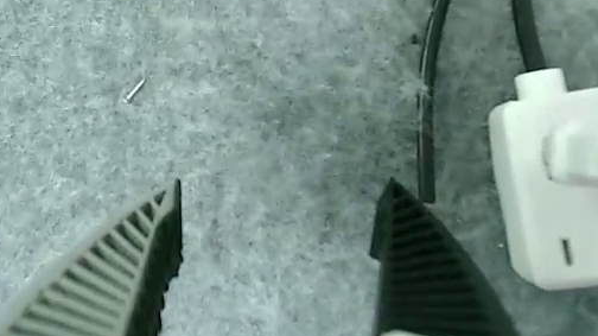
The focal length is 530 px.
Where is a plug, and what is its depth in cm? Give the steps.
Location: (553, 138)
Edge pixels: (553, 69), (553, 289)
Span in pixels = 289 − 69 = 220 px
Real span ≈ 5.5 cm
Depth = focal length × real span / span in pixels = 530 × 5.5 / 220 = 13.2 cm
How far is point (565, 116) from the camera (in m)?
0.136
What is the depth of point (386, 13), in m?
0.160
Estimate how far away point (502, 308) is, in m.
0.079
